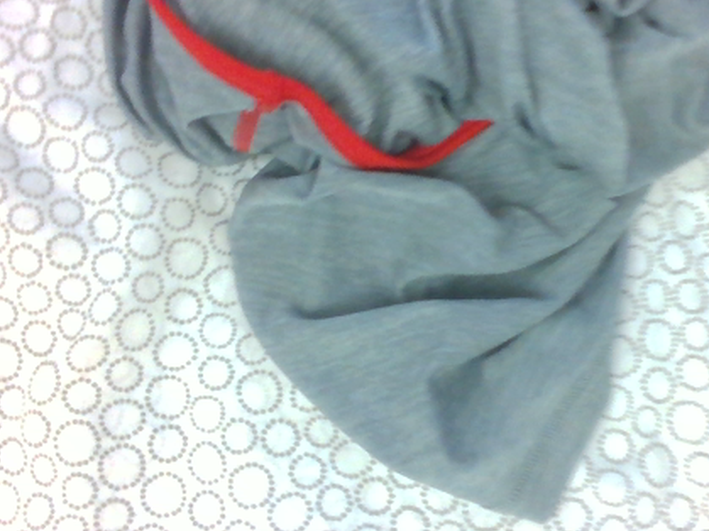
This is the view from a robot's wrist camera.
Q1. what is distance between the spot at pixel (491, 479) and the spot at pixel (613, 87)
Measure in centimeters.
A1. 16.4

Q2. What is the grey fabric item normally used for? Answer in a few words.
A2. Wearing as clothing.

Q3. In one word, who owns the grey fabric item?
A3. Unknown; the photo can't show who owns it.

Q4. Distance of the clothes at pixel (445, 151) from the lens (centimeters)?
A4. 43.4

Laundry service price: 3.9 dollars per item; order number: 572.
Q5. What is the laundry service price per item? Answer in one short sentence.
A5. The laundry service price is 3.9 dollars per item.

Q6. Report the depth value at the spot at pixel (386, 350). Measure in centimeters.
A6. 41.5

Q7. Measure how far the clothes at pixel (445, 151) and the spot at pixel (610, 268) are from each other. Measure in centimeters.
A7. 8.7

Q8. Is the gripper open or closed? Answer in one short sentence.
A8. The gripper isn't visible in the photo, so I can't tell whether it is open or closed.

